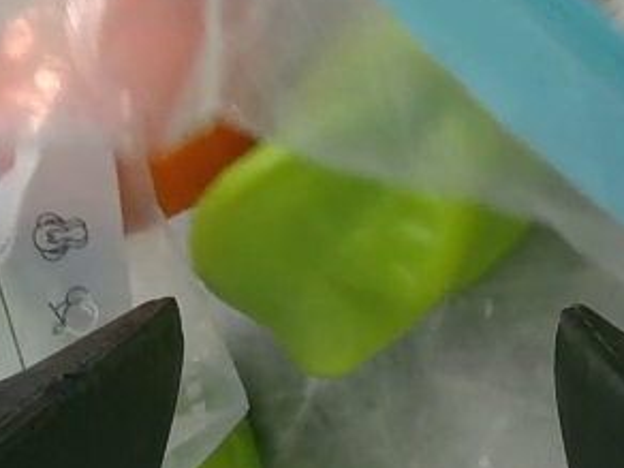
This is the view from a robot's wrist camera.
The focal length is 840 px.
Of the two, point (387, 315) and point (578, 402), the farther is point (387, 315).
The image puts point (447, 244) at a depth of 16.2 cm.
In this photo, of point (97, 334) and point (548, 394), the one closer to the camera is point (97, 334).
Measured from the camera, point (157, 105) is 18.8 cm away.
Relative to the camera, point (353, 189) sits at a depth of 16.7 cm.
